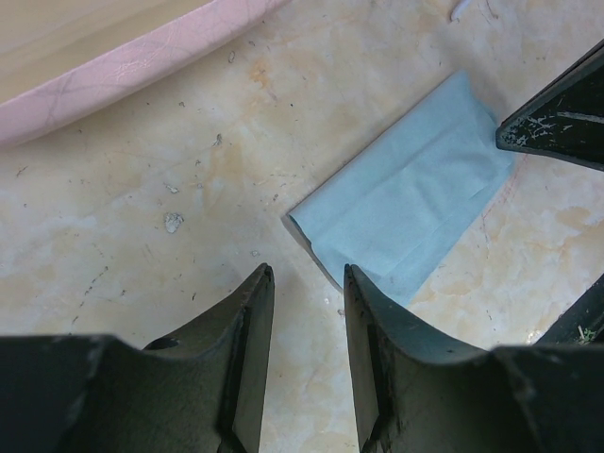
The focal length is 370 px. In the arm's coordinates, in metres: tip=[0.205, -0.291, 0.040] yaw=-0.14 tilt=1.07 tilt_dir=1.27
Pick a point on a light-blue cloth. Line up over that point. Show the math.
Light-blue cloth: at (389, 216)
Spot straight below the gripper: (293, 277)
Error right in the picture ≈ 0.051 m
Error up in the picture ≈ 0.032 m
Picture right, in the arm's axes = (cos(yaw), sin(yaw)) = (cos(-0.14), sin(-0.14)) = (0.990, -0.140)
Picture up, in the arm's axes = (-sin(yaw), cos(yaw)) = (0.140, 0.990)
Move = error right × picture right + error up × picture up = 0.051 × (0.990, -0.140) + 0.032 × (0.140, 0.990) = (0.055, 0.025) m
Target = tip + move = (0.205, -0.291) + (0.055, 0.025) = (0.260, -0.266) m
Distance to move = √(0.055² + 0.025²) = 0.060 m
Lined up already (within 0.02 m)? 0.060 ≥ 0.02, so no
